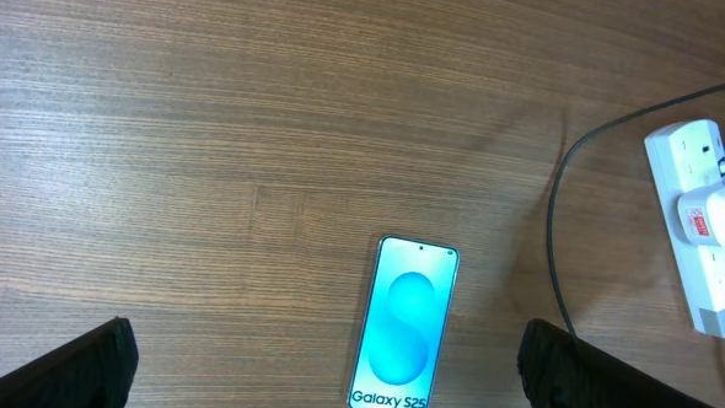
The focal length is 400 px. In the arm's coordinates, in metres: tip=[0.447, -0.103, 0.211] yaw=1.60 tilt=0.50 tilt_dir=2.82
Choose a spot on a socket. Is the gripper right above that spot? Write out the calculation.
Socket: pixel (685, 153)
Spot straight below the gripper: (279, 243)
Gap right in the image ~ 0.359 m
Gap up in the image ~ 0.081 m
Image right, in the arm's axes = (cos(yaw), sin(yaw)) = (cos(1.60), sin(1.60)) = (-0.029, 1.000)
Image up, in the arm's axes = (-sin(yaw), cos(yaw)) = (-1.000, -0.029)
Move = gap right * image right + gap up * image up = 0.359 * (-0.029, 1.000) + 0.081 * (-1.000, -0.029) = (-0.091, 0.357) m
Goal = tip + move = (0.447, -0.103) + (-0.091, 0.357) = (0.356, 0.254) m
Distance to move = sqrt((-0.091)**2 + 0.357**2) = 0.368 m
Lined up (within 0.02 m)? 0.368 >= 0.02, so no
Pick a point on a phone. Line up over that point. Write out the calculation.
Phone: pixel (414, 275)
Spot straight below the gripper: (279, 243)
Gap right in the image ~ 0.109 m
Gap up in the image ~ -0.027 m
Image right, in the arm's axes = (cos(yaw), sin(yaw)) = (cos(1.60), sin(1.60)) = (-0.029, 1.000)
Image up, in the arm's axes = (-sin(yaw), cos(yaw)) = (-1.000, -0.029)
Move = gap right * image right + gap up * image up = 0.109 * (-0.029, 1.000) + (-0.027) * (-1.000, -0.029) = (0.024, 0.110) m
Goal = tip + move = (0.447, -0.103) + (0.024, 0.110) = (0.471, 0.007) m
Distance to move = sqrt(0.024**2 + 0.110**2) = 0.113 m
Already lined up (within 0.02 m)? 0.113 >= 0.02, so no
